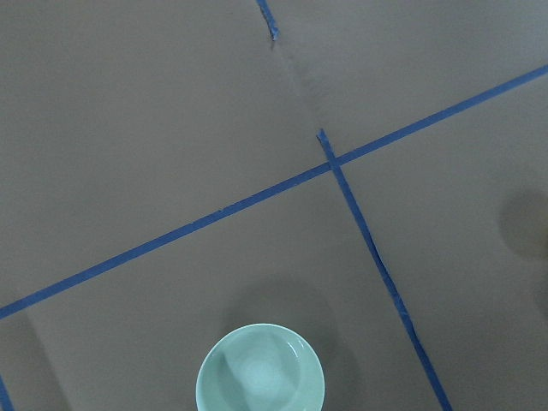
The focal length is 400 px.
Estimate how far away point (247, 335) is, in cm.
41.2
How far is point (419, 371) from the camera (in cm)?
42.6
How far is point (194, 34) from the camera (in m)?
0.439
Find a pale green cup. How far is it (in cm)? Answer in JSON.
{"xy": [261, 367], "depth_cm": 41.2}
